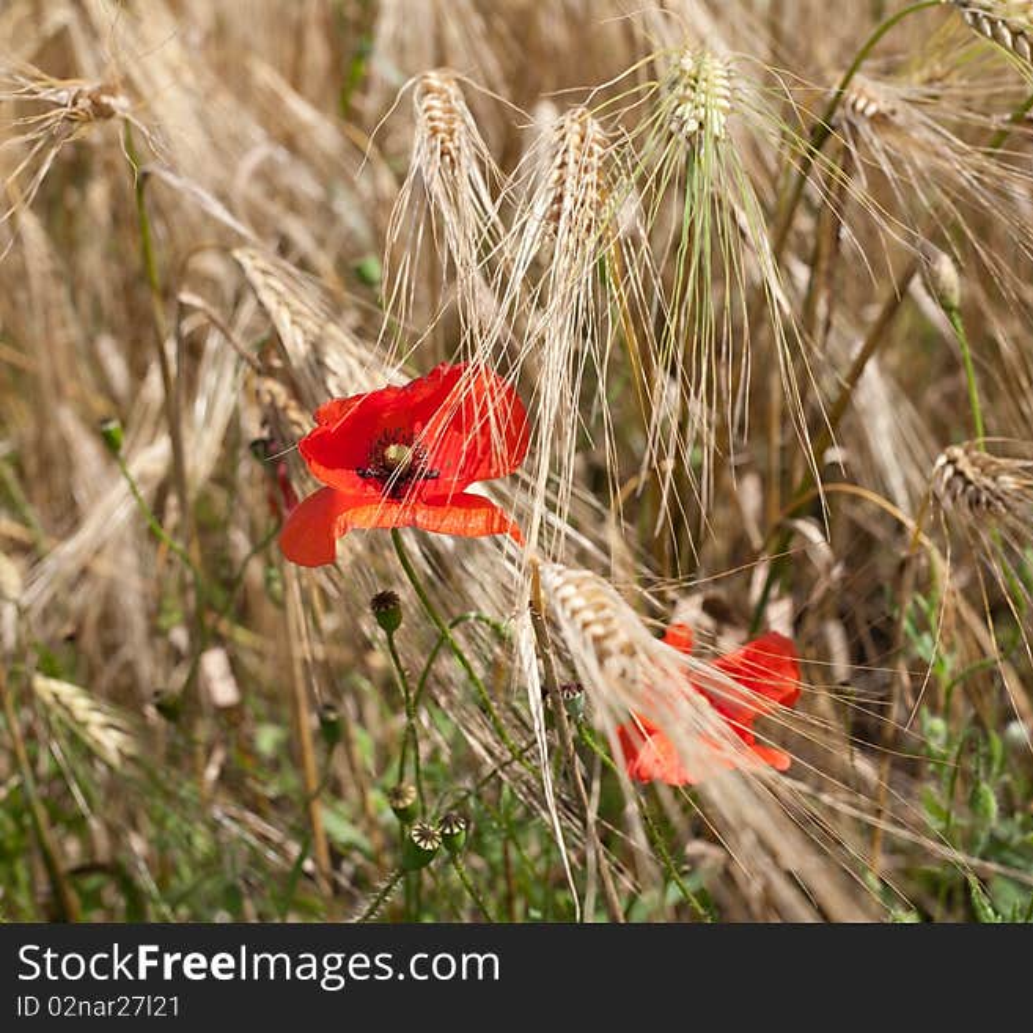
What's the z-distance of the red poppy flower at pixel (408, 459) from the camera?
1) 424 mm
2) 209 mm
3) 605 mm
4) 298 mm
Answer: 3) 605 mm
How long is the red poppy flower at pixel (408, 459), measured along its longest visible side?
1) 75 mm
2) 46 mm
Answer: 1) 75 mm
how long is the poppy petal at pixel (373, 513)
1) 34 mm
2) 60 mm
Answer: 2) 60 mm
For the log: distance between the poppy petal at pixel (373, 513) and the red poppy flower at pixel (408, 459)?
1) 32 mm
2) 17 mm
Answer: 2) 17 mm
